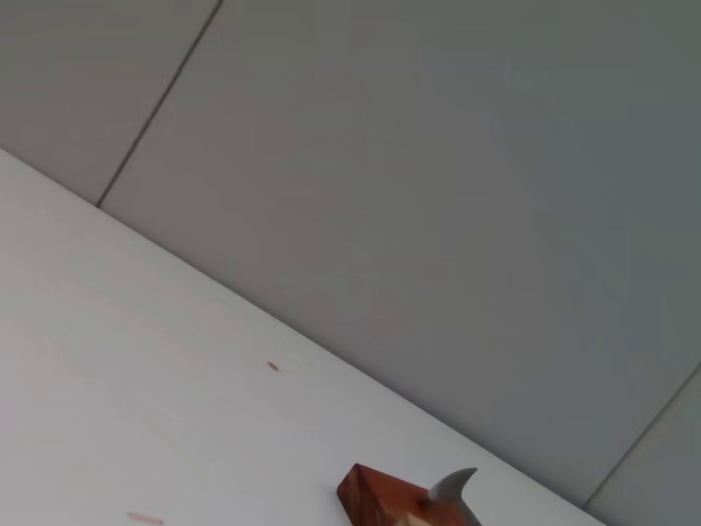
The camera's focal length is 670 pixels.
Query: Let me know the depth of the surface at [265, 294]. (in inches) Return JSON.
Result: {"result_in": 17.1}
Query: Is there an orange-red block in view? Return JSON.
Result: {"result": true}
